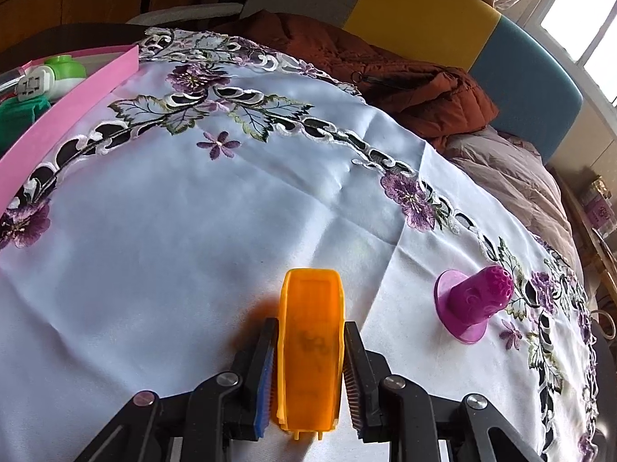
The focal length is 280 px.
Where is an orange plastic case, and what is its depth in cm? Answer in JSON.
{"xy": [309, 362], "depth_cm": 9.6}
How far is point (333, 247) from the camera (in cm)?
15.7
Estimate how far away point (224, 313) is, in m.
0.12
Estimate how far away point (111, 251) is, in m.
0.11
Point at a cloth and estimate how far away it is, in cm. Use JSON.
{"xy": [434, 100], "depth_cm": 43.2}
